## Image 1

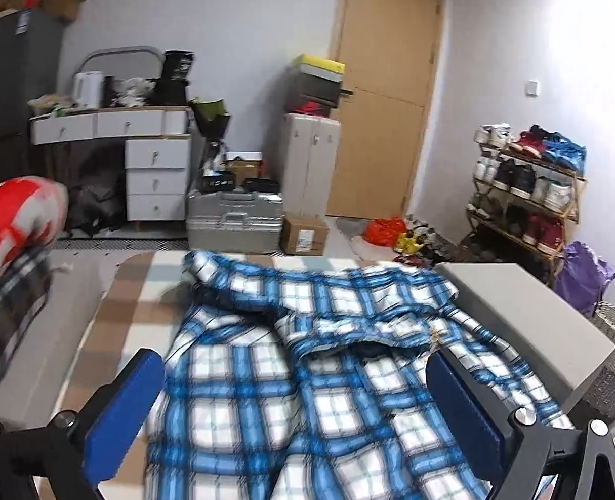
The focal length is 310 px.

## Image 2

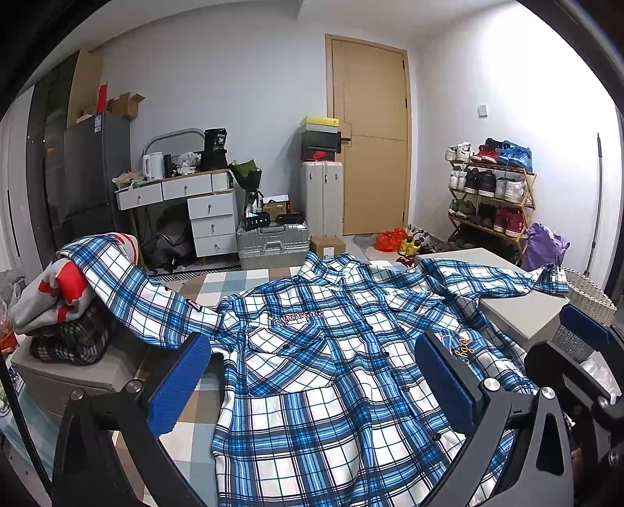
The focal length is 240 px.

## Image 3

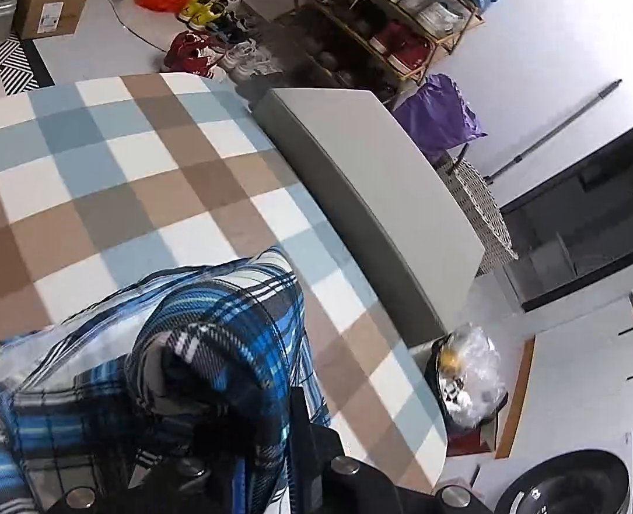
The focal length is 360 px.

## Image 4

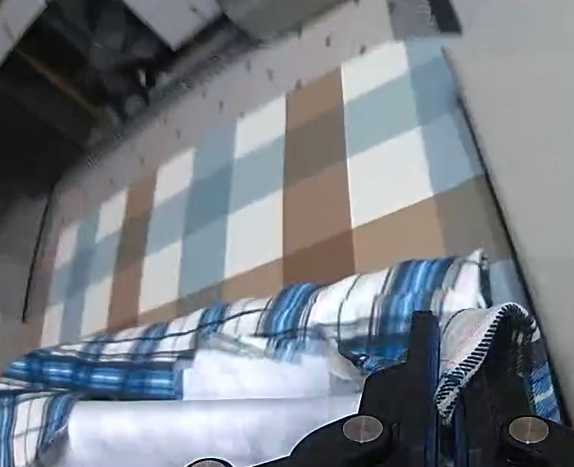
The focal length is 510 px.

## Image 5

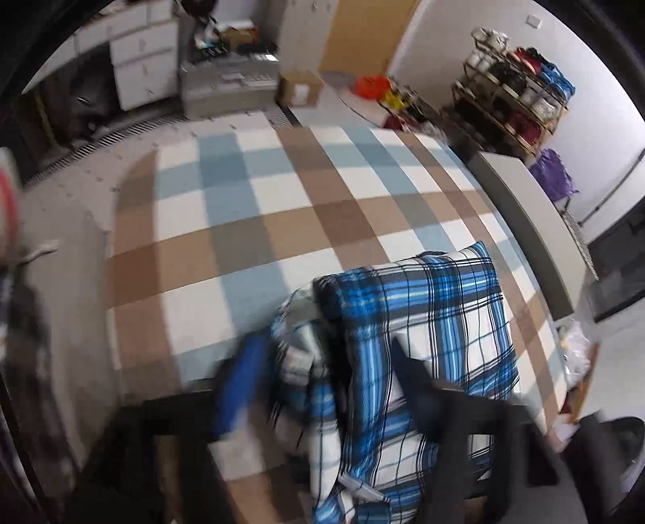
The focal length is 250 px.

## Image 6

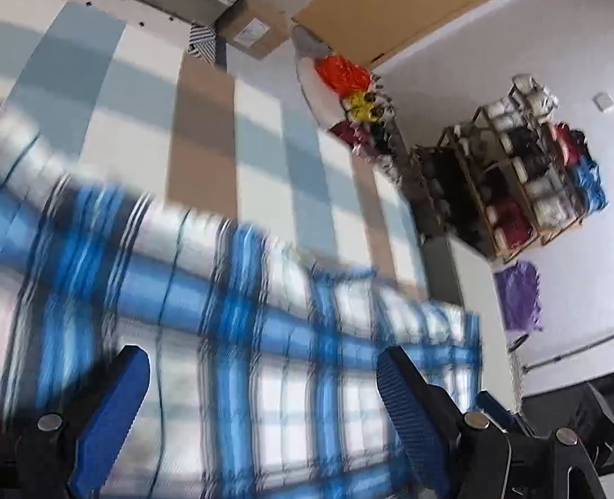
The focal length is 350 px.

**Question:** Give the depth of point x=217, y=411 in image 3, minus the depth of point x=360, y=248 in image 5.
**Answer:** -0.6 feet

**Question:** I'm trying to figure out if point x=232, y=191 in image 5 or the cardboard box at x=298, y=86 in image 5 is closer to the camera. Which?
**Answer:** Point x=232, y=191 in image 5

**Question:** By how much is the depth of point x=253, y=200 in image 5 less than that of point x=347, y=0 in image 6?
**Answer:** 4.2 feet

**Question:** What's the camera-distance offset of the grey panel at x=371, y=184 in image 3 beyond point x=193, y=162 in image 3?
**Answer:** ~0.3 feet

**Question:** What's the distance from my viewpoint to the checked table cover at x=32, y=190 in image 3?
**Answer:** ~0.7 feet

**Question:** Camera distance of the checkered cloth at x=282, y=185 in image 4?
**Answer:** ~1.3 feet

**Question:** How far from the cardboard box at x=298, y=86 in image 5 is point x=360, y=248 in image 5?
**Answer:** ~3.9 feet

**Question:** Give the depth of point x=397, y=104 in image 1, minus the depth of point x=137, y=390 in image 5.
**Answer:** 6.1 feet

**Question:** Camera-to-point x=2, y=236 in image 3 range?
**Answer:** ~0.6 feet

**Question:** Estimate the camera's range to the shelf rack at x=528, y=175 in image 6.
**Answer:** ~3.7 feet

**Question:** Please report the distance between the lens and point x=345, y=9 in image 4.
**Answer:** ~4.0 feet

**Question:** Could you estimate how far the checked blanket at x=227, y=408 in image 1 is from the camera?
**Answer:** ~1.0 feet

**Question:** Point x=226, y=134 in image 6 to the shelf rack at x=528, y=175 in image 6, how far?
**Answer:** ~4.2 feet

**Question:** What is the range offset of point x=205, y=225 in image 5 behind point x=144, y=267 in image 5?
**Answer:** ~0.1 feet

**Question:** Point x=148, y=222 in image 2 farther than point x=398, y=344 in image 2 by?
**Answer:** ~4.1 feet

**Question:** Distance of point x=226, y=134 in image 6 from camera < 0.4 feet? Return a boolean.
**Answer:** False

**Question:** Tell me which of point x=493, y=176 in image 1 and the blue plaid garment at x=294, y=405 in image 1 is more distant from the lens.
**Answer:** Point x=493, y=176 in image 1

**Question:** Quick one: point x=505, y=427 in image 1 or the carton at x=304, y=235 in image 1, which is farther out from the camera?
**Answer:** The carton at x=304, y=235 in image 1

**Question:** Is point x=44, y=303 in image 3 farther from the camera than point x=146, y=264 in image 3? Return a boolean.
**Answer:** False

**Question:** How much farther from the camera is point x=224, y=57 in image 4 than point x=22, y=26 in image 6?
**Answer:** 4.6 feet

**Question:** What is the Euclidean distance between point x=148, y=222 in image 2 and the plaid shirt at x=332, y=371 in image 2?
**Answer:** ~6.4 feet

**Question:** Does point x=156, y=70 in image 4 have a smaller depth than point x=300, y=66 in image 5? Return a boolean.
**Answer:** False

